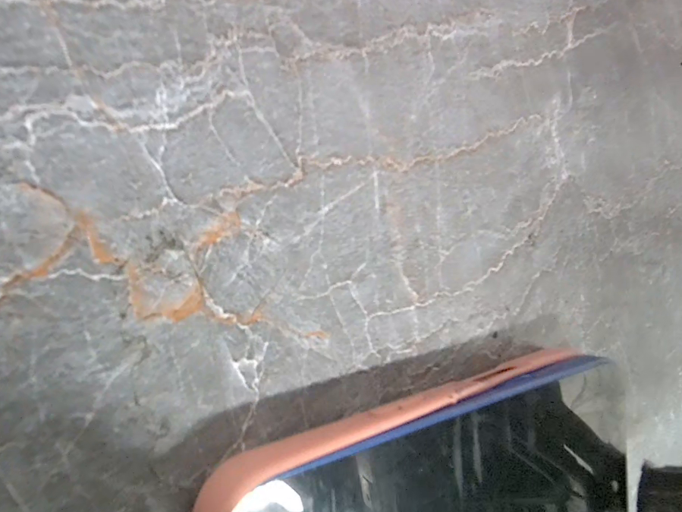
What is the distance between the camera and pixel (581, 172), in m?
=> 0.212
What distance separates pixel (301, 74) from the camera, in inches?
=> 4.8
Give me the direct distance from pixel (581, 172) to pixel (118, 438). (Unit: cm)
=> 18.5
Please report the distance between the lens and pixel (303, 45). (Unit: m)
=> 0.122
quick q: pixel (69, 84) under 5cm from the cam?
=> No.
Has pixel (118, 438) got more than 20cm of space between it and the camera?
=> No.
